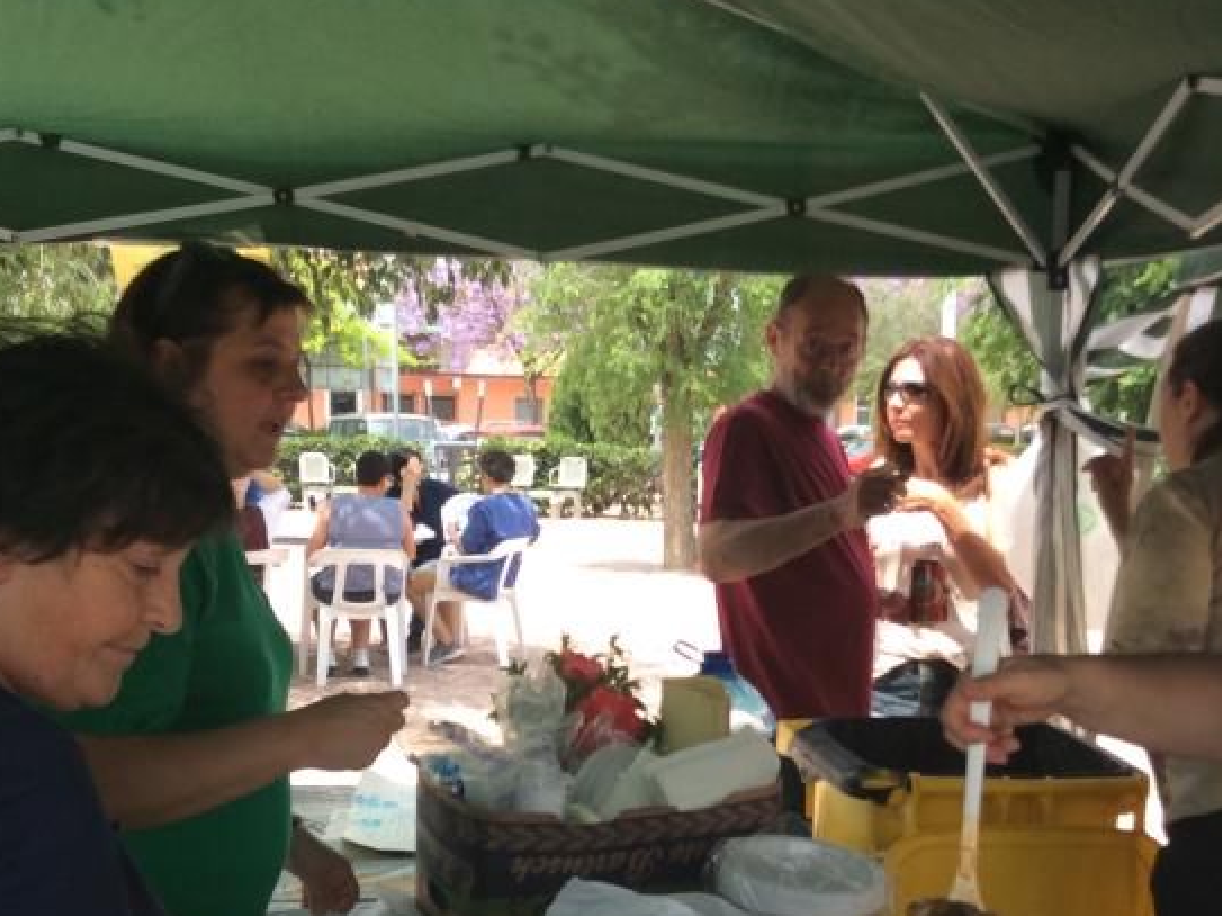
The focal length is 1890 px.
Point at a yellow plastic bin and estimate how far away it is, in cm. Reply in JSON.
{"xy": [932, 782], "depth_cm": 244.4}
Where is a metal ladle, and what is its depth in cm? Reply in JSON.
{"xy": [962, 908], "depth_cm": 160.5}
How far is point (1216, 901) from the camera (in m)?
2.42
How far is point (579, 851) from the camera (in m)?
1.90
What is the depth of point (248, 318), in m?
2.05
